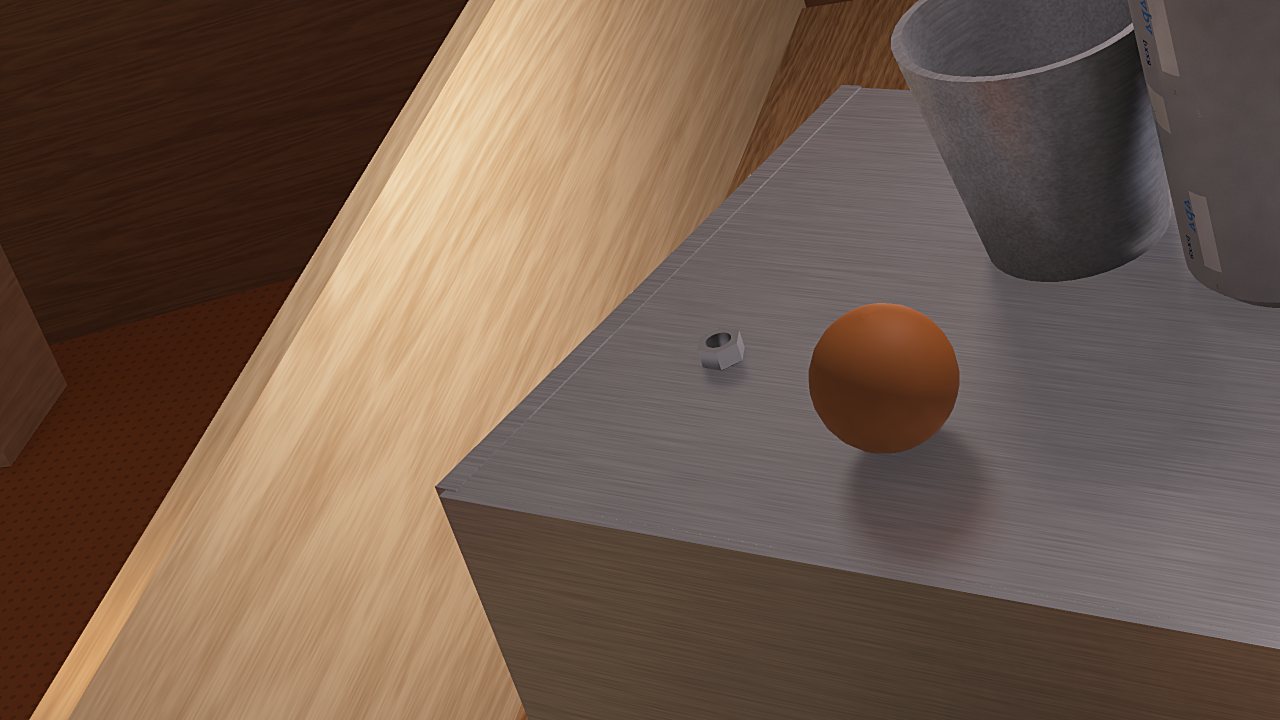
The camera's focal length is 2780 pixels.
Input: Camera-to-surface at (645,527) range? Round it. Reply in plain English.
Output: Estimated at 80cm.
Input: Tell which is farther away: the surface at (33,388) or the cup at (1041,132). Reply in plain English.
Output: It's the surface at (33,388).
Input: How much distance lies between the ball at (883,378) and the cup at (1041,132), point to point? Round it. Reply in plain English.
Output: 10cm
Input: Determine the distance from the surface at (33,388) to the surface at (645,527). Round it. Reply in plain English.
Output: I get 303cm.
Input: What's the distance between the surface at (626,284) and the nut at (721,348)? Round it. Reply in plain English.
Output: Estimated: 101cm.
